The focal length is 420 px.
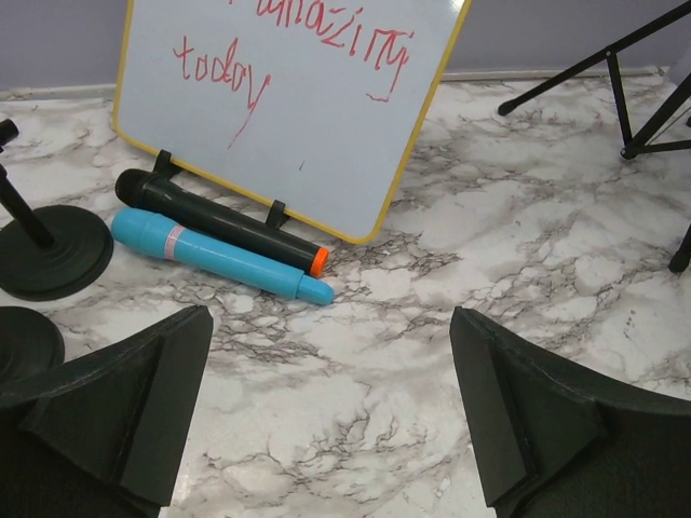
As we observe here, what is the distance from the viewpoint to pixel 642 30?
1.656ft

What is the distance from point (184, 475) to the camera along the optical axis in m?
0.349

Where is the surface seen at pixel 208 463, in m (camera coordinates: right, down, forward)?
(-0.119, 0.169, 0.356)

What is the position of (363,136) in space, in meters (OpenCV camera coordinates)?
(0.014, -0.129, 0.428)

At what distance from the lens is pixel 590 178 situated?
606 millimetres

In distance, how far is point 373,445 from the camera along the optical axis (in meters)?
0.380

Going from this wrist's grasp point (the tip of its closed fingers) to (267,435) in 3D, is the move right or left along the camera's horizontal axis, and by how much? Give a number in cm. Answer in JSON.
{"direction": "left", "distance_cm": 6.6}

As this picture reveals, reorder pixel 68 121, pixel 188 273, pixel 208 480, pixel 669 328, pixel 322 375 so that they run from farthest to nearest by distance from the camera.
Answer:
1. pixel 68 121
2. pixel 669 328
3. pixel 188 273
4. pixel 322 375
5. pixel 208 480

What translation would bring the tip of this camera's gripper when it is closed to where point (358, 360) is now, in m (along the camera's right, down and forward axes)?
(0.017, 0.077, 0.271)

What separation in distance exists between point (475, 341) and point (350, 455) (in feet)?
0.970

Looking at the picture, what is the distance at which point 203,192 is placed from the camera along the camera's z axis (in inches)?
19.93

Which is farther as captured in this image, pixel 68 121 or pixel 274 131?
pixel 68 121

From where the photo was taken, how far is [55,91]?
0.570 meters

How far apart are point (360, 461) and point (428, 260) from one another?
0.231m

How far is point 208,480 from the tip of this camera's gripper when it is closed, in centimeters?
28.0

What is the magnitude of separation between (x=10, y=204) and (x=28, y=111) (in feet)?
0.854

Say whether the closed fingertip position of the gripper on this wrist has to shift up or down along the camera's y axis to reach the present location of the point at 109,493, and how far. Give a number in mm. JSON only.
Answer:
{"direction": "down", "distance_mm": 28}

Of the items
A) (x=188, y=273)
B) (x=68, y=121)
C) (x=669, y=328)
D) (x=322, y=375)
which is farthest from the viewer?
(x=68, y=121)

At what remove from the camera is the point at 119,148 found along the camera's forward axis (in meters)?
0.529

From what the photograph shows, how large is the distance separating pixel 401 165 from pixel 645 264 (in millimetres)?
355

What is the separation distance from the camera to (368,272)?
476mm

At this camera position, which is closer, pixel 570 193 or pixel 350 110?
pixel 350 110

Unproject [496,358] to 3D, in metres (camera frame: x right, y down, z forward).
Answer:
(0.036, 0.023, 0.103)

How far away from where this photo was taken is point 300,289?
16.86 inches

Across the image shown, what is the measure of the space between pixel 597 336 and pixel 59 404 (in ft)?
1.696

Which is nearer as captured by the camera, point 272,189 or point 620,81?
point 272,189

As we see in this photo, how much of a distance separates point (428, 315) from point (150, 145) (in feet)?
1.244
